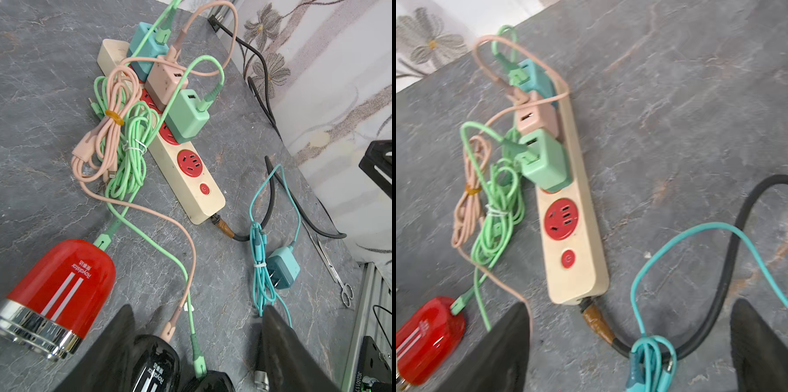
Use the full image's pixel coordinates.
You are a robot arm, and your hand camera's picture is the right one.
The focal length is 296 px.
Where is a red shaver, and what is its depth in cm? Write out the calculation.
Pixel: (428, 339)
Edges: (407, 321), (446, 358)
Size in pixels = sqrt((446 - 407)^2 + (358 - 321)^2) = 54 px
True size ≈ 5.2 cm
Depth = focal length * true size / size in pixels = 296 * 5.2 / 54 = 28.5 cm
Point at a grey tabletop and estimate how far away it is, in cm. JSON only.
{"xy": [743, 102], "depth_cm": 29.3}
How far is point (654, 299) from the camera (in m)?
0.251
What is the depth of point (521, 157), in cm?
24.4
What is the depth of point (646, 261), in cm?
26.5
